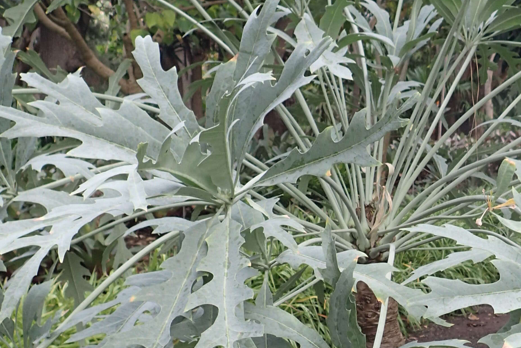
Question: Tell me the distance from the viewpoint to the tree branch near [80, 44]. Give it in cm.
Answer: ~311 centimetres

